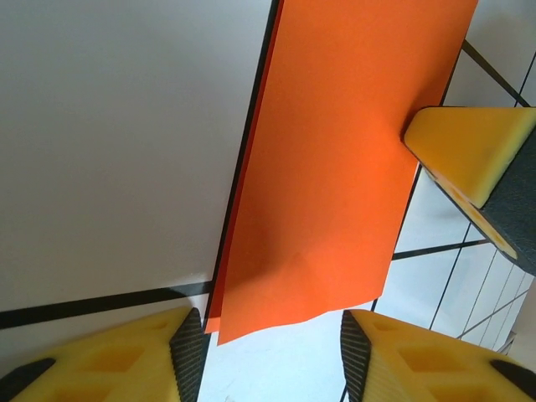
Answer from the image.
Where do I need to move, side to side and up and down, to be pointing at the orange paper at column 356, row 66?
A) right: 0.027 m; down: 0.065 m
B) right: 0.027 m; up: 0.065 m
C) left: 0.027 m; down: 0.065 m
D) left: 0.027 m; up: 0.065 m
B) right: 0.027 m; up: 0.065 m
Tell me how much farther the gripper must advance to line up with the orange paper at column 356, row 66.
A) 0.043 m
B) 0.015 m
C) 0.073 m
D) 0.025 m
A) 0.043 m
